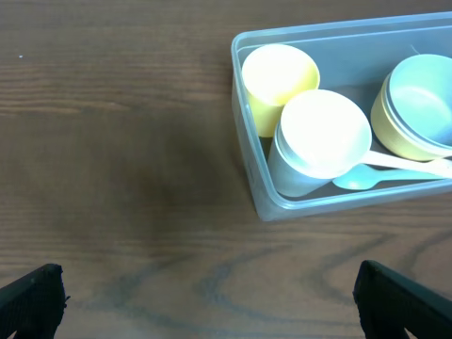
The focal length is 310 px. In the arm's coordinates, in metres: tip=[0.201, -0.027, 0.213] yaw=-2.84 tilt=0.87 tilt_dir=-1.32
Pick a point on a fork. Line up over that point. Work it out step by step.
Fork: pixel (449, 169)
Spot straight below the gripper: (190, 295)
Error right in the image ≈ 0.298 m
Error up in the image ≈ 0.137 m
Image right, in the arm's axes = (cos(yaw), sin(yaw)) = (cos(-2.84), sin(-2.84)) = (-0.955, -0.297)
Image up, in the arm's axes = (-sin(yaw), cos(yaw)) = (0.297, -0.955)
Move = error right × image right + error up × image up = 0.298 × (-0.955, -0.297) + 0.137 × (0.297, -0.955) = (-0.244, -0.219) m
Target = tip + move = (0.201, -0.027) + (-0.244, -0.219) = (-0.043, -0.246) m
Distance to move = √((-0.244)² + (-0.219)²) = 0.328 m
Lined up before moving (within 0.02 m)? 0.328 ≥ 0.02, so no
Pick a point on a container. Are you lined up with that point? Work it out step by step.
Container: pixel (357, 48)
Spot straight below the gripper: (190, 295)
Error right in the image ≈ 0.183 m
Error up in the image ≈ 0.258 m
Image right, in the arm's axes = (cos(yaw), sin(yaw)) = (cos(-2.84), sin(-2.84)) = (-0.955, -0.297)
Image up, in the arm's axes = (-sin(yaw), cos(yaw)) = (0.297, -0.955)
Move = error right × image right + error up × image up = 0.183 × (-0.955, -0.297) + 0.258 × (0.297, -0.955) = (-0.098, -0.301) m
Target = tip + move = (0.201, -0.027) + (-0.098, -0.301) = (0.103, -0.328) m
Distance to move = √((-0.098)² + (-0.301)²) = 0.317 m
Lined up (within 0.02 m)? 0.317 ≥ 0.02, so no
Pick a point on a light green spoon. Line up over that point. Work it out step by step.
Light green spoon: pixel (363, 177)
Spot straight below the gripper: (190, 295)
Error right in the image ≈ 0.198 m
Error up in the image ≈ 0.127 m
Image right, in the arm's axes = (cos(yaw), sin(yaw)) = (cos(-2.84), sin(-2.84)) = (-0.955, -0.297)
Image up, in the arm's axes = (-sin(yaw), cos(yaw)) = (0.297, -0.955)
Move = error right × image right + error up × image up = 0.198 × (-0.955, -0.297) + 0.127 × (0.297, -0.955) = (-0.151, -0.180) m
Target = tip + move = (0.201, -0.027) + (-0.151, -0.180) = (0.050, -0.207) m
Distance to move = √((-0.151)² + (-0.180)²) = 0.235 m
Lined up before moving (within 0.02 m)? 0.235 ≥ 0.02, so no
